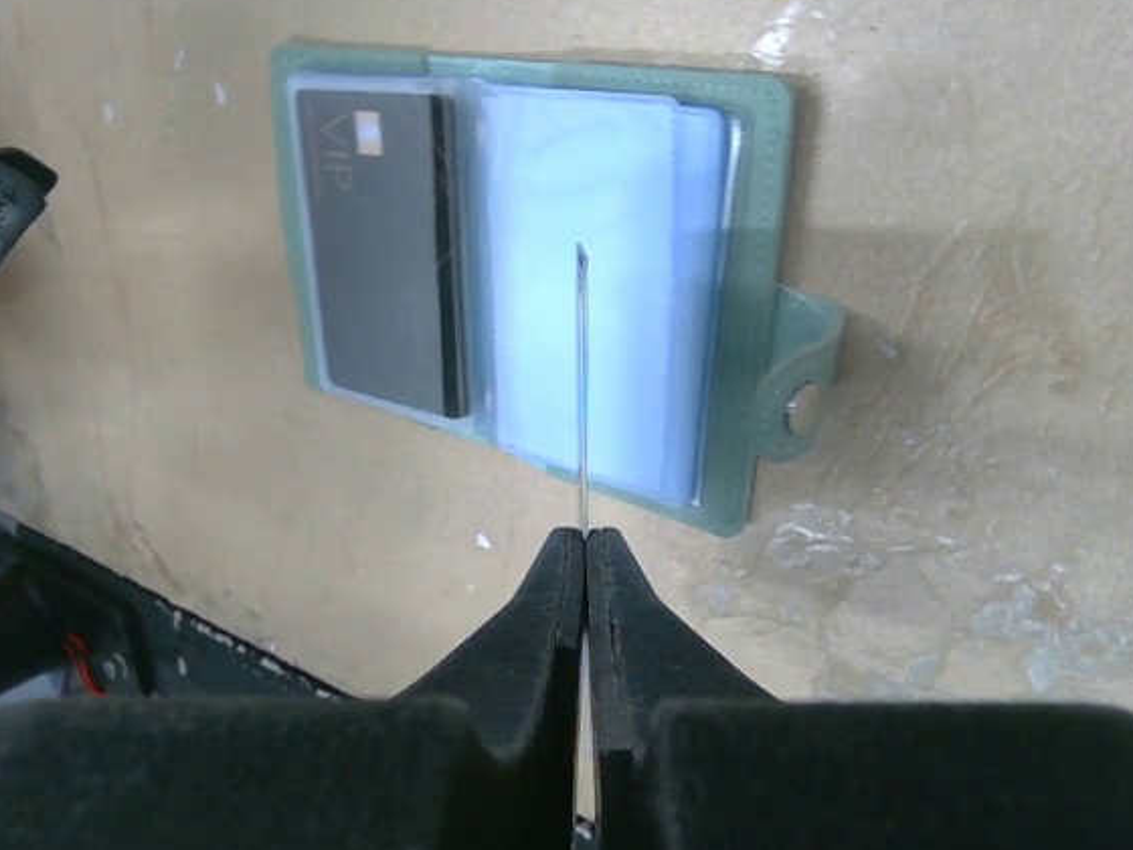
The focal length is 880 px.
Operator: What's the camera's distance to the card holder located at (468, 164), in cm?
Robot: Approx. 21.5 centimeters
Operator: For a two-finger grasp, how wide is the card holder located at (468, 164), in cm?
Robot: Approx. 9.9 centimeters
